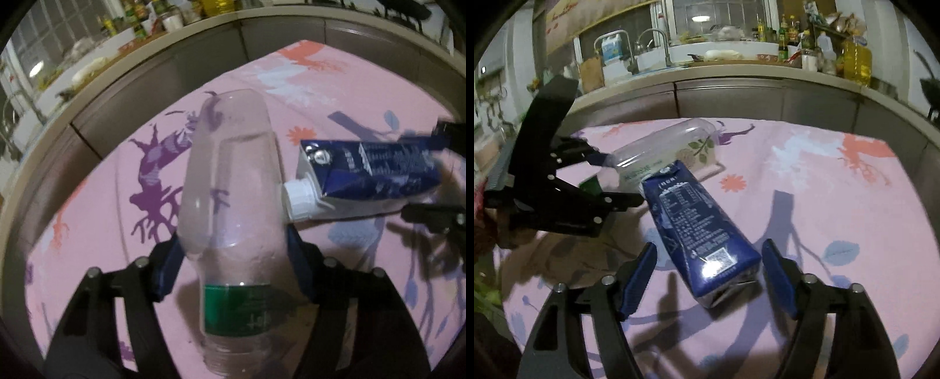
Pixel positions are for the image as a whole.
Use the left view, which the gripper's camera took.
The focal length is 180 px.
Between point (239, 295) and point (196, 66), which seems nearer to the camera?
point (239, 295)

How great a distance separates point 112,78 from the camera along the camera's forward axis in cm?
32.2

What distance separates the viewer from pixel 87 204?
21.5 cm

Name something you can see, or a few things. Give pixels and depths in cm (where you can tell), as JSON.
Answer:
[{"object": "blue drink carton", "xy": [379, 175], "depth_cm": 8.3}, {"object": "white cap", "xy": [297, 198], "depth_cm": 10.2}, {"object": "clear plastic bottle", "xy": [233, 181]}]

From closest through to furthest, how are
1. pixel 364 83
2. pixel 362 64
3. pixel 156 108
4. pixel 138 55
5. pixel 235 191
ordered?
pixel 235 191 < pixel 364 83 < pixel 362 64 < pixel 138 55 < pixel 156 108

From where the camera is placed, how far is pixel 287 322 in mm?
95

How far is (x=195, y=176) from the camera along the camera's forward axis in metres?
0.116

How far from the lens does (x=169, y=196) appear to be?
17.6 cm

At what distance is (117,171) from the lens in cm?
22.9

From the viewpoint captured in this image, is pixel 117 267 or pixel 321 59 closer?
pixel 117 267

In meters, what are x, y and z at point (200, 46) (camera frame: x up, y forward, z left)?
(0.501, 0.501, 0.127)

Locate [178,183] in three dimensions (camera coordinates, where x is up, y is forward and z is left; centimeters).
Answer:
(0.1, 18.1, 6.0)

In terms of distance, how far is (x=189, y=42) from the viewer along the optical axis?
1.506ft

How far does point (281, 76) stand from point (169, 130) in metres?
0.206

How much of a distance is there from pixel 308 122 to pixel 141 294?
21.1 centimetres

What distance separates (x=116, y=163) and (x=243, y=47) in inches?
30.10

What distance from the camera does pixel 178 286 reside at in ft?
0.411

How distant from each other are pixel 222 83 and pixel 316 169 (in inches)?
10.44
